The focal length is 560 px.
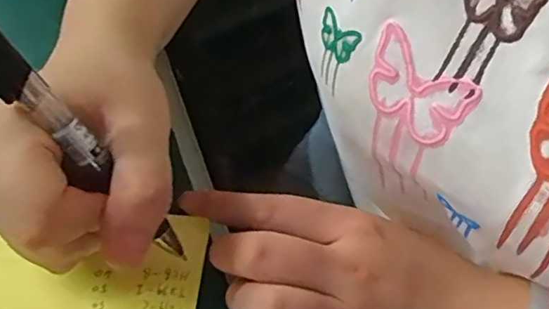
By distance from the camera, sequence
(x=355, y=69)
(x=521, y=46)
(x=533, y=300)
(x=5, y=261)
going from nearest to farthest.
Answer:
(x=521, y=46), (x=355, y=69), (x=533, y=300), (x=5, y=261)

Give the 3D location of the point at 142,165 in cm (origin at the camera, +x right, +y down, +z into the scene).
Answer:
(-4.9, 0.4, 22.0)

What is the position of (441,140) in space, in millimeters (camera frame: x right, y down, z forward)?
(61, -5, 198)

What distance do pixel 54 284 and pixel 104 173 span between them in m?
0.065

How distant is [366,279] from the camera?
0.788ft

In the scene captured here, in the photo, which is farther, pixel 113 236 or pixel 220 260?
pixel 220 260

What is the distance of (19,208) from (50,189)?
12 millimetres

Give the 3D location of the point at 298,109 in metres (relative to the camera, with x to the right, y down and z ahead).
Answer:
(0.035, -0.064, 0.805)

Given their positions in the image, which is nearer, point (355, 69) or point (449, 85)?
point (449, 85)

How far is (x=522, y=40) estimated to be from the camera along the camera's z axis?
16.9 centimetres

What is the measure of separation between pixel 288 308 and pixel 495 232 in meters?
0.085

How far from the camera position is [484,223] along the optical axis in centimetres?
20.6

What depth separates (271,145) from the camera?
0.790 meters

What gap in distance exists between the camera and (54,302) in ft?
0.833

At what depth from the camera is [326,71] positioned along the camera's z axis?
233 millimetres

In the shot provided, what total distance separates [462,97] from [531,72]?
0.086 ft

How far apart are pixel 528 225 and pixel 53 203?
16.1cm

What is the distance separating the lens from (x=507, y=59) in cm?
17.5

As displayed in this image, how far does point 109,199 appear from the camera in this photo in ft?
0.720

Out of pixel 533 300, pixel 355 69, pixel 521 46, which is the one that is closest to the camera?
pixel 521 46

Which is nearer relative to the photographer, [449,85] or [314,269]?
[449,85]

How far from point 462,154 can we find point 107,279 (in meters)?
0.161

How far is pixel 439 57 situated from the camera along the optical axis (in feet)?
0.628
